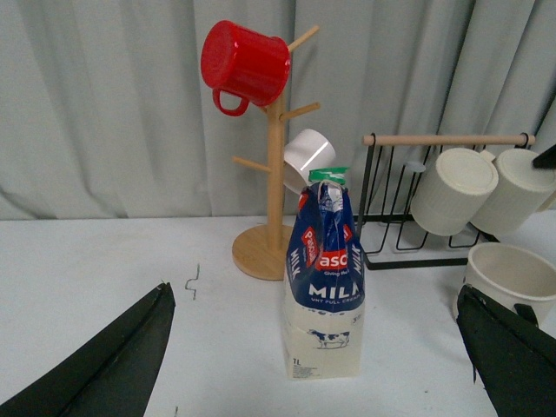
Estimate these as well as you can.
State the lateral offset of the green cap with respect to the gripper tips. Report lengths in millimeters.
Right: 36mm

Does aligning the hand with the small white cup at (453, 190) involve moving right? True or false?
True

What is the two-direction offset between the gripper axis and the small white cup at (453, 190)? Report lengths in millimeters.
Right: 196mm, down: 110mm

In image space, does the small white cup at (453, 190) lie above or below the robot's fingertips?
Above

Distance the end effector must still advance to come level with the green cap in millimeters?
179mm

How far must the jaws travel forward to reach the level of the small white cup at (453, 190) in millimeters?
287mm

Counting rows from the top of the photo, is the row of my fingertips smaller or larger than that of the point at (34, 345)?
Smaller

